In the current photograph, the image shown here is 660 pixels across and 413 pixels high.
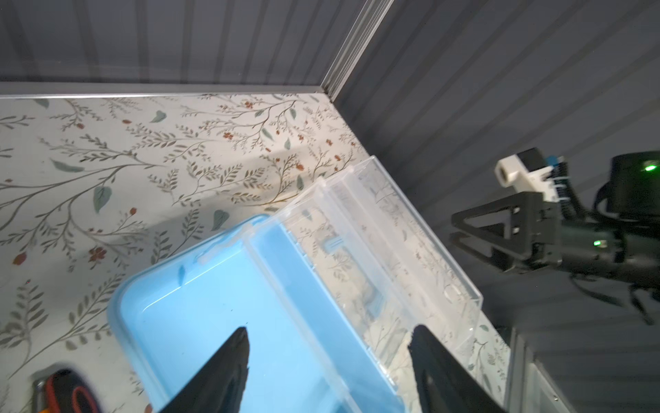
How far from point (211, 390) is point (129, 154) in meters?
0.33

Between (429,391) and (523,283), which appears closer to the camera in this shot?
(429,391)

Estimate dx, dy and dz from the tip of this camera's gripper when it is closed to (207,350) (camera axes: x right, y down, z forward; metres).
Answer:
(-0.124, 0.085, 0.141)

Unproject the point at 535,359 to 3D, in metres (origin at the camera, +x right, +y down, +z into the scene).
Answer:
(0.469, 0.327, 0.531)

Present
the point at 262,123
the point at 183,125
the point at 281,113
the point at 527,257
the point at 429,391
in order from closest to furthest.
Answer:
the point at 429,391 → the point at 527,257 → the point at 183,125 → the point at 262,123 → the point at 281,113

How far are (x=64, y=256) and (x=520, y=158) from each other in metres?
0.51

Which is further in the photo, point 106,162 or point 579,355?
point 579,355

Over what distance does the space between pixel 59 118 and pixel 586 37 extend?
713mm

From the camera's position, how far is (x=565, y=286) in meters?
0.46

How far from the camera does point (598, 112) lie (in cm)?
36.1

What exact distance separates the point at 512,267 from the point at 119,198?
0.47 meters

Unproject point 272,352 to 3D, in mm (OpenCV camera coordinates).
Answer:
(-66, 154, 263)

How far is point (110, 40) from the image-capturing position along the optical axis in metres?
0.30

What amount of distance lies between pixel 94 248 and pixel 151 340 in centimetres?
10.3

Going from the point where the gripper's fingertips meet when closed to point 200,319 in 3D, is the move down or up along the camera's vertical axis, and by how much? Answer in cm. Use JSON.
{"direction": "down", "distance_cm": 5.9}

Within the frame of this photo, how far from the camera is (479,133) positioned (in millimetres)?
469

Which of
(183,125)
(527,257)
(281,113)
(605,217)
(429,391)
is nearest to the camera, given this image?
(429,391)

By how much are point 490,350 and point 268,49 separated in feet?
2.33

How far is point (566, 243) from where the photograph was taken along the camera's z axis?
25.0 cm

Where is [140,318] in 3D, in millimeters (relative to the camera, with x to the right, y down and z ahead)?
(-181, 100, 220)

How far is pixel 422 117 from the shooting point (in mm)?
530

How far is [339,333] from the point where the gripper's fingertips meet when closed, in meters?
0.17

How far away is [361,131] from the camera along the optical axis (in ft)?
2.12

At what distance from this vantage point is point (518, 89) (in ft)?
1.35

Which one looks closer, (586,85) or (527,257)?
(527,257)

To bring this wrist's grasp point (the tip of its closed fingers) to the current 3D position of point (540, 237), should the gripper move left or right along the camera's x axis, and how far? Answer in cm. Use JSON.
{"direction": "right", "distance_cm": 22.0}

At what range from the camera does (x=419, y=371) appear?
8.6 cm
